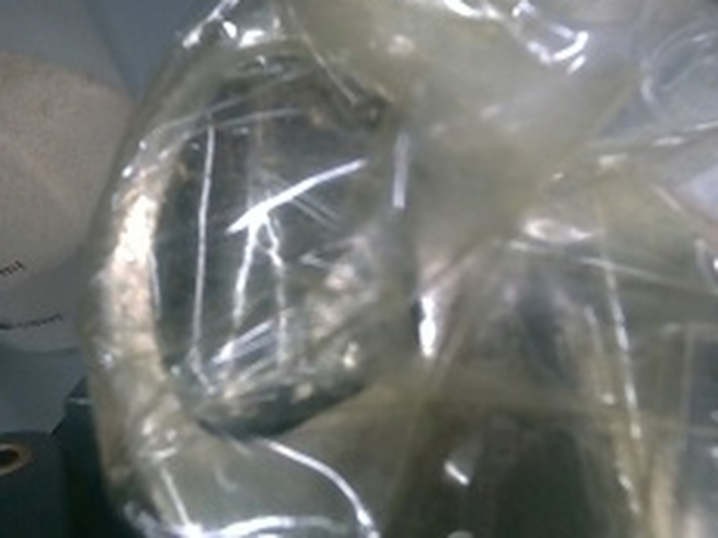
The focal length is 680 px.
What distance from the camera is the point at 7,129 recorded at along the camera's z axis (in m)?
0.107

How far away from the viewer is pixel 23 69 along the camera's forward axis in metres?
0.105

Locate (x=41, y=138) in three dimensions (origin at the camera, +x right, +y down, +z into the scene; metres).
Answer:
(-0.052, -0.022, 0.113)

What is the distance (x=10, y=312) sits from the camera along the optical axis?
0.135m

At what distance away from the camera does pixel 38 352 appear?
0.157 m

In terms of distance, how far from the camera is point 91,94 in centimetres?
9.6

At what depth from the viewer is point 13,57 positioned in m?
0.102

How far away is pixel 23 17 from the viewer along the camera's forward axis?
101 millimetres

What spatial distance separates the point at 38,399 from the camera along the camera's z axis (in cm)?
15.4

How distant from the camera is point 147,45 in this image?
0.191 meters
